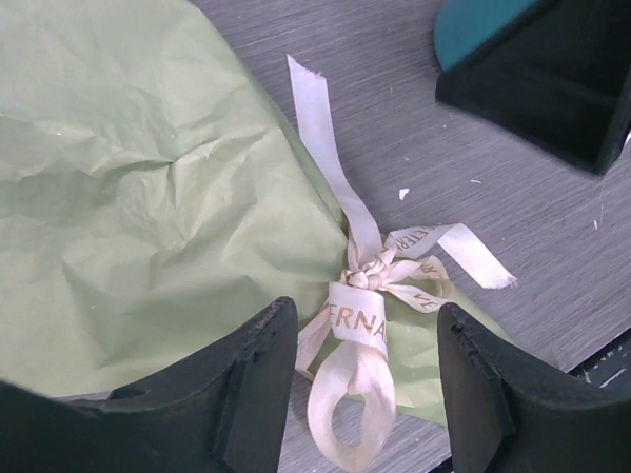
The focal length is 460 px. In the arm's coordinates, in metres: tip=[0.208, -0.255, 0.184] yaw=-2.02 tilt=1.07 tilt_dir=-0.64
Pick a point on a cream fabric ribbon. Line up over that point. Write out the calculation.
Cream fabric ribbon: at (371, 276)
Spot straight below the gripper: (306, 318)
Offset right in the picture ~ 0.029 m
Offset up in the picture ~ 0.022 m
Picture right, in the arm's axes = (cos(yaw), sin(yaw)) = (cos(-2.02), sin(-2.02)) = (-0.434, -0.901)
Picture up, in the arm's axes = (-sin(yaw), cos(yaw)) = (0.901, -0.434)
Move = offset right * picture right + offset up * picture up = 0.029 * (-0.434, -0.901) + 0.022 * (0.901, -0.434) = (0.007, -0.036) m
Target = tip + move = (0.208, -0.255) + (0.007, -0.036) = (0.215, -0.291) m
Length of the move = sqrt(0.007**2 + (-0.036)**2) = 0.037 m
Lined up before the move (within 0.02 m)? 0.037 >= 0.02, so no
